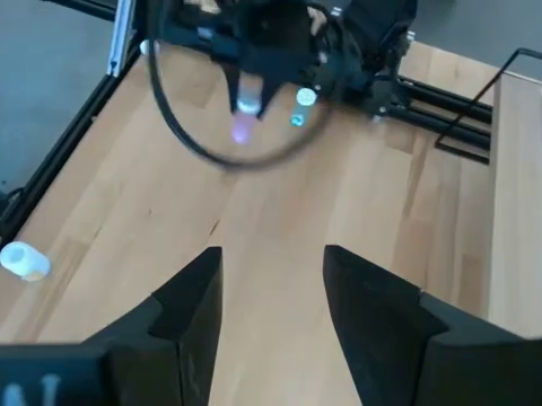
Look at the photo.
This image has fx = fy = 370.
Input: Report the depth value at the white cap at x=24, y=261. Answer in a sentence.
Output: The z-distance from the camera to the white cap at x=24, y=261 is 40.8 cm.
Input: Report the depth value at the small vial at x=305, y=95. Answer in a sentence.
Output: The z-distance from the camera to the small vial at x=305, y=95 is 52.3 cm.
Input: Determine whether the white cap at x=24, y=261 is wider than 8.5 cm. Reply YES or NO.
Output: NO
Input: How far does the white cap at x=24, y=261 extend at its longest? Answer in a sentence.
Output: The overall length of the white cap at x=24, y=261 works out to 6.1 cm.
